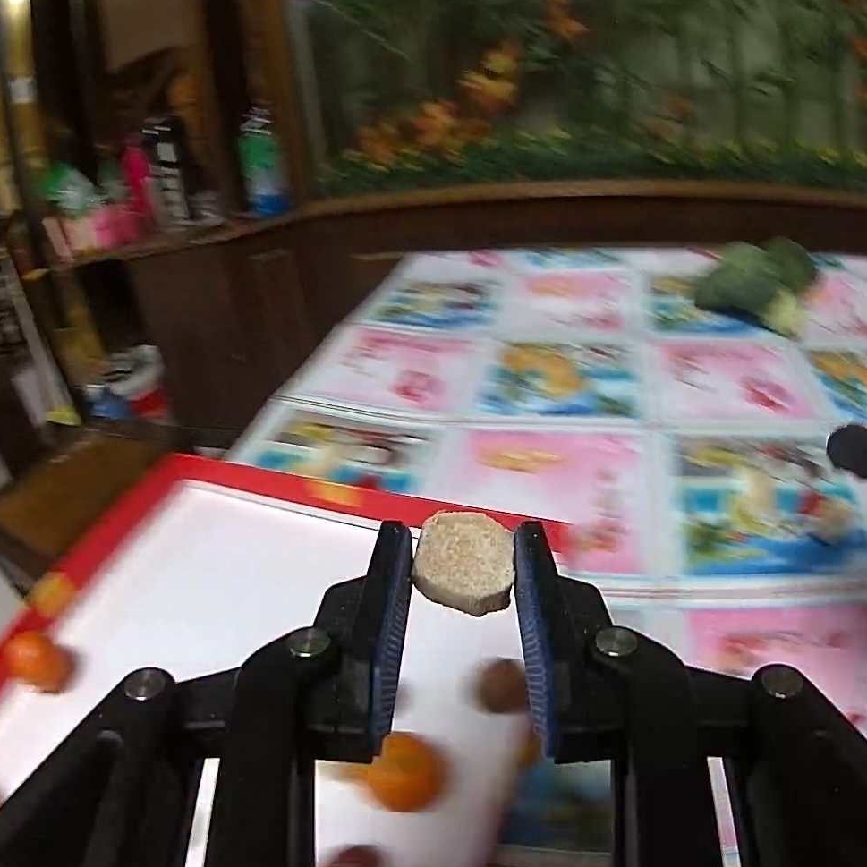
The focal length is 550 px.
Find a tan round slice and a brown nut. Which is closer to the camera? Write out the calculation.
Tan round slice: at (463, 572), depth ≈ 10.9 cm
Brown nut: at (499, 685), depth ≈ 19.4 cm
Compare the depths: 10.9 < 19.4
Closer to the camera: tan round slice
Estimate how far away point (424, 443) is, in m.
0.391
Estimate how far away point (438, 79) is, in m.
1.239
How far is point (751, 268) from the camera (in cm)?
48.4
